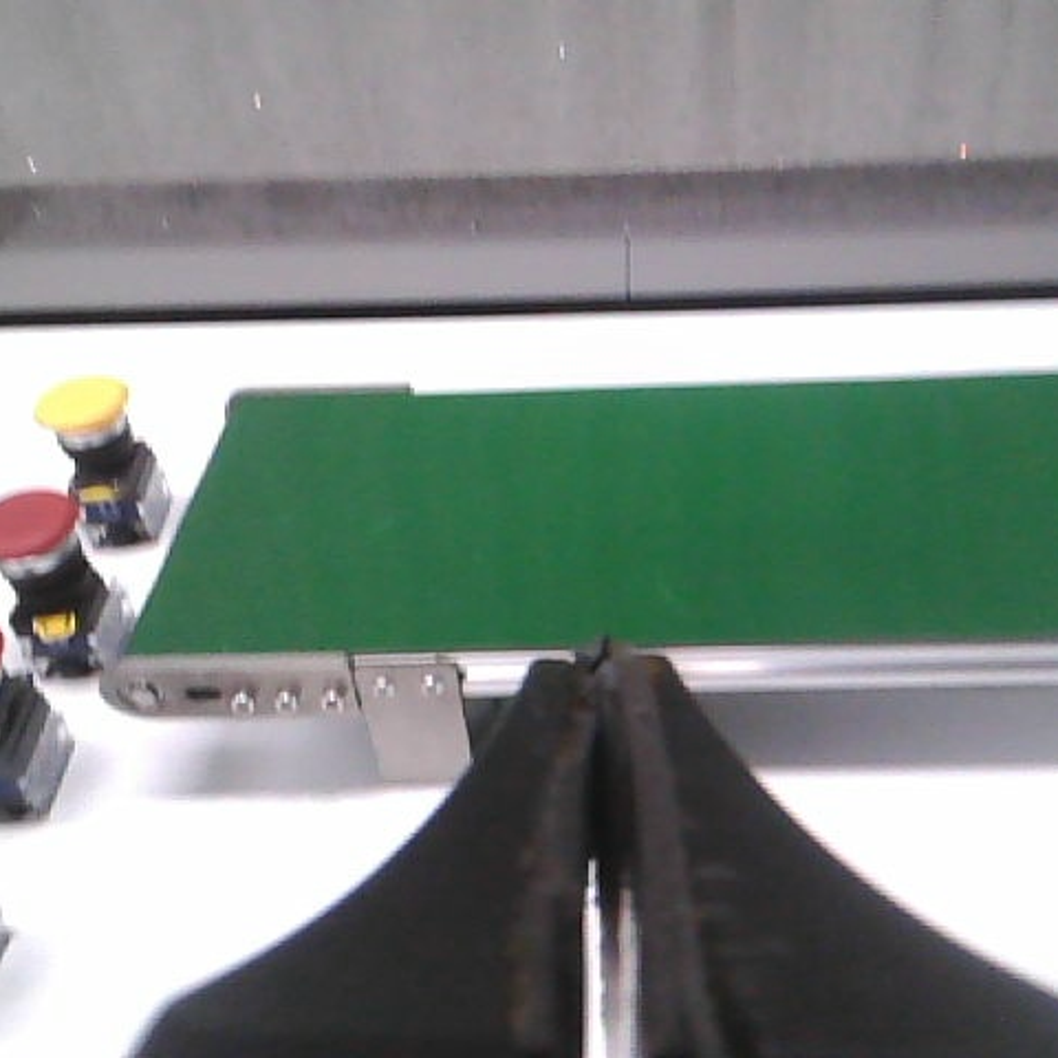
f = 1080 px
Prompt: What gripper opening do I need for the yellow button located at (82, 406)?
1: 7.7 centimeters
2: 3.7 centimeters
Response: 2

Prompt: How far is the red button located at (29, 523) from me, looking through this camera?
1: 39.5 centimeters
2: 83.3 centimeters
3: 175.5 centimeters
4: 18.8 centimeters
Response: 1

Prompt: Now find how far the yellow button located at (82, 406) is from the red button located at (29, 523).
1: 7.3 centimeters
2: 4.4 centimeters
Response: 1

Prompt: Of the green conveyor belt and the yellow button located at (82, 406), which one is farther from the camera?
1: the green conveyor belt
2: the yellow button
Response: 2

